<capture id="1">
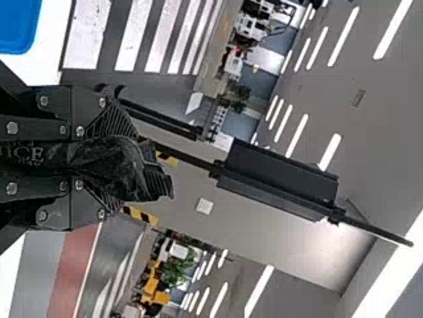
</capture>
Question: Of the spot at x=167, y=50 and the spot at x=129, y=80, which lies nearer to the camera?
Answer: spot at x=129, y=80

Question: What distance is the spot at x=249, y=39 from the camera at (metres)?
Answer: 8.38

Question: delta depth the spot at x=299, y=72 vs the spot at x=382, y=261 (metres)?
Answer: 6.31

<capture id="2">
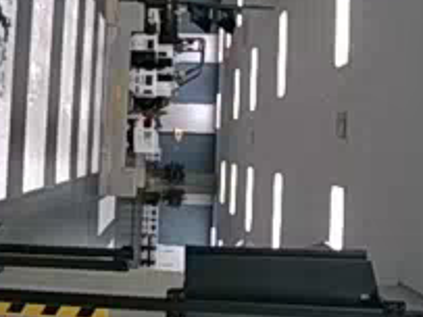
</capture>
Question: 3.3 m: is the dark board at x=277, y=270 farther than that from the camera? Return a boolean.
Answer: false

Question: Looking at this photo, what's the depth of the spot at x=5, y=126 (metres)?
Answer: 2.69

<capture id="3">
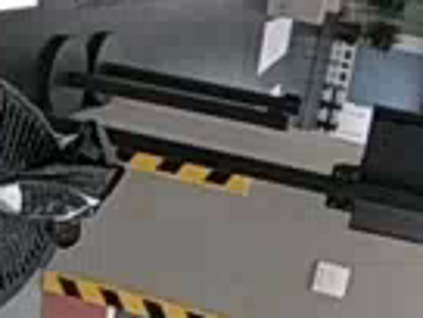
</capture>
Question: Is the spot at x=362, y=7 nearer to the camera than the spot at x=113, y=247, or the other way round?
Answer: spot at x=113, y=247

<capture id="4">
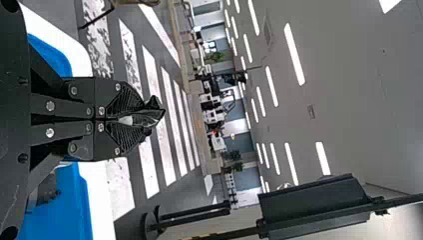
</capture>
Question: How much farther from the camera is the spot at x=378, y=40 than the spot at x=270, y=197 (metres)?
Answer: 0.53

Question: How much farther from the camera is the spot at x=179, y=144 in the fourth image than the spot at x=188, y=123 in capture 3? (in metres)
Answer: 1.67

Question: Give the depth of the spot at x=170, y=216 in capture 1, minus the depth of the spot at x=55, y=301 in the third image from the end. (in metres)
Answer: 1.00

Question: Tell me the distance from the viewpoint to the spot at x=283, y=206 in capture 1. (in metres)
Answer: 1.76

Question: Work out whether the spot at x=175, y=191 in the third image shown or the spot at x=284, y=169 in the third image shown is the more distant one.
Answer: spot at x=175, y=191 in the third image shown

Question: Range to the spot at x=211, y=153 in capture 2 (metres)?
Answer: 11.90

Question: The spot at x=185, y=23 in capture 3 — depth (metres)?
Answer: 3.87

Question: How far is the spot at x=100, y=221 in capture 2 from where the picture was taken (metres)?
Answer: 6.50

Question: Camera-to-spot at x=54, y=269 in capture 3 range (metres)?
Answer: 2.78

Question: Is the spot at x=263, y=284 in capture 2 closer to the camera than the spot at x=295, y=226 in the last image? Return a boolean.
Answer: false

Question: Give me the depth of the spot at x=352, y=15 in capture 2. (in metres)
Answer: 4.11

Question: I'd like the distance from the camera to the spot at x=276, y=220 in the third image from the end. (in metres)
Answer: 6.54

